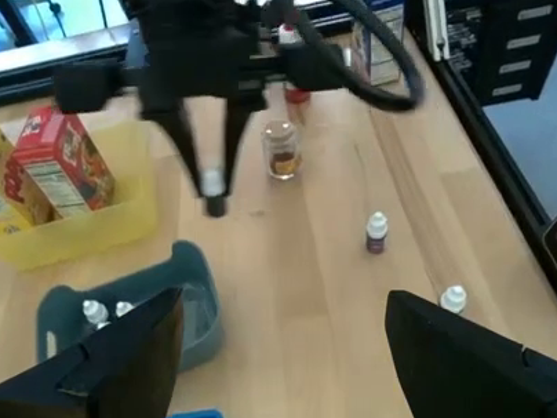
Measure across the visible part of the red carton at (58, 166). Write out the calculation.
Real size: about 7.5 cm
Endpoints: (37, 184), (91, 141)
Size in the image = sqrt((91 - 37)^2 + (184 - 141)^2) = 69 px
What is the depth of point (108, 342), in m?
0.074
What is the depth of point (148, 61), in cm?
22.6
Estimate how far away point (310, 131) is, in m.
0.544
